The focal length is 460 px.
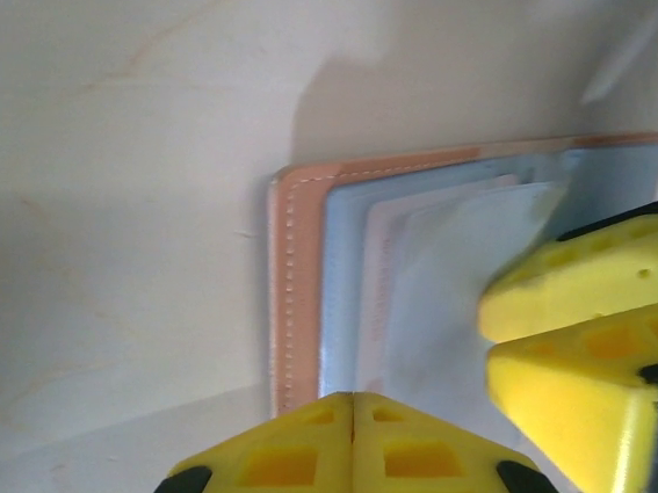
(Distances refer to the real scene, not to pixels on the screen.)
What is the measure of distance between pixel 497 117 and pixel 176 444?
0.372ft

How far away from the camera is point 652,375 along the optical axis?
80 mm

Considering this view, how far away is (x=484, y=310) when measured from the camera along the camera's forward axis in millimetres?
140

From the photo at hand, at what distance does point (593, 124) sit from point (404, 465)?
12.5 cm

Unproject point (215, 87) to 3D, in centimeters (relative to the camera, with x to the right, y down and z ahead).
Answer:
(-2.0, -2.8, 8.1)

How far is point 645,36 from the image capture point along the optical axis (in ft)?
0.46

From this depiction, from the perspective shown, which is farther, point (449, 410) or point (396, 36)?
point (449, 410)

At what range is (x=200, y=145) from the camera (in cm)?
8.3

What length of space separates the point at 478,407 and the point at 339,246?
3.94 inches

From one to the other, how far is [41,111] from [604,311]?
143 millimetres

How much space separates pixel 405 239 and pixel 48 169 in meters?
0.08

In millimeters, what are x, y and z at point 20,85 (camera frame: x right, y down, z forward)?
(-45, -23, 67)

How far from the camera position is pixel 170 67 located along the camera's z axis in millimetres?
76

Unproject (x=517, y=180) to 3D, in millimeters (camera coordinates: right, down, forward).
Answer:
(54, -19, 129)

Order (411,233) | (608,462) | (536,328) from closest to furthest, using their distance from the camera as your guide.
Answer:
1. (608,462)
2. (411,233)
3. (536,328)

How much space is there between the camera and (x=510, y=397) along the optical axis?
0.352ft

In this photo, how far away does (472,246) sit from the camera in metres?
0.13

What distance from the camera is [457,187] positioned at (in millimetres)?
117

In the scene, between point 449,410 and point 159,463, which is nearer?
point 159,463

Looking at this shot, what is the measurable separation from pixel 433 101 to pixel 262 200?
0.05m

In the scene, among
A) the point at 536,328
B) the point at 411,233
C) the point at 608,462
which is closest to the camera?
the point at 608,462

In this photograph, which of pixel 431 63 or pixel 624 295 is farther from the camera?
pixel 624 295

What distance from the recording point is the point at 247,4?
78 mm
